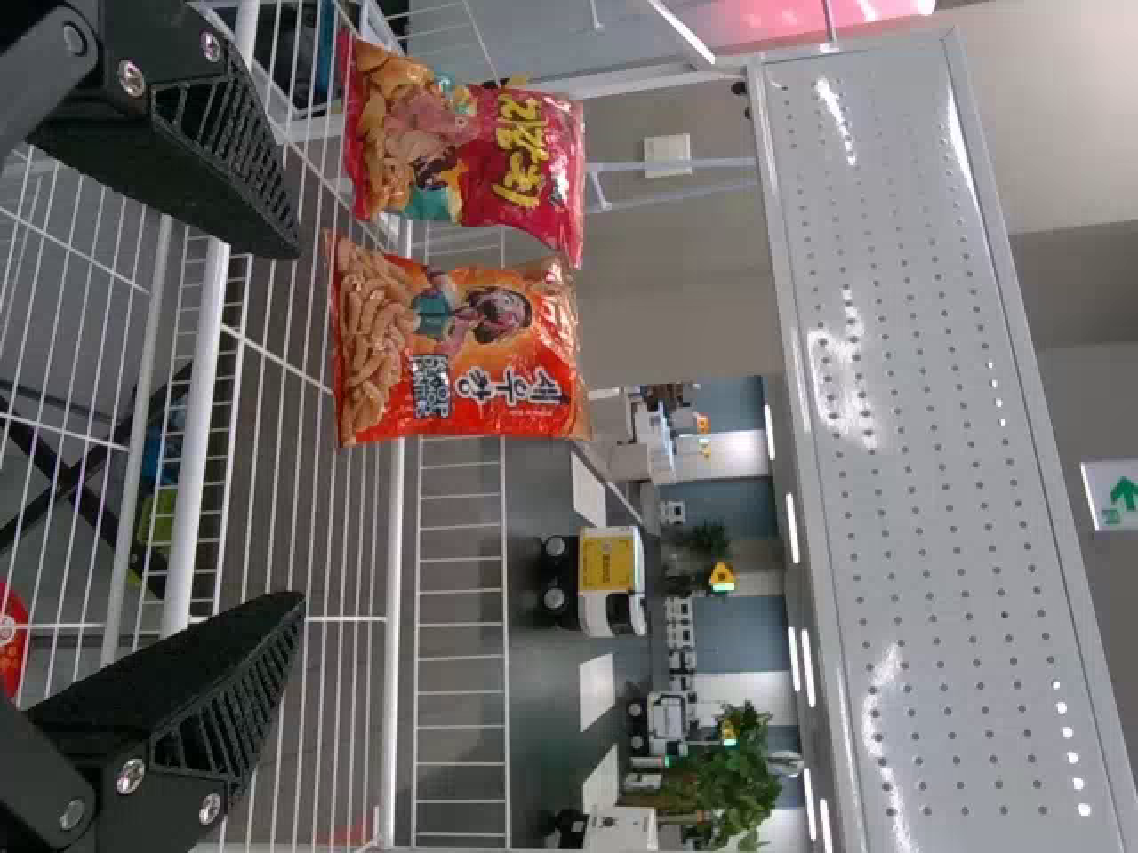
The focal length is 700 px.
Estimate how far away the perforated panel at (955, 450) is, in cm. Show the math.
True span ~ 19.7 cm
Opposite edges: (796, 474), (1053, 436)
Span in the image = sqrt((1053 - 796)**2 + (474 - 436)**2) = 260 px
Distance from the camera = focal length * true span / span in the image = 700 * 19.7 / 260 = 53.0 cm
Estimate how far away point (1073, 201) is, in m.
1.554
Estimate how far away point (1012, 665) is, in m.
0.499
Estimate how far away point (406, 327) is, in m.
0.534
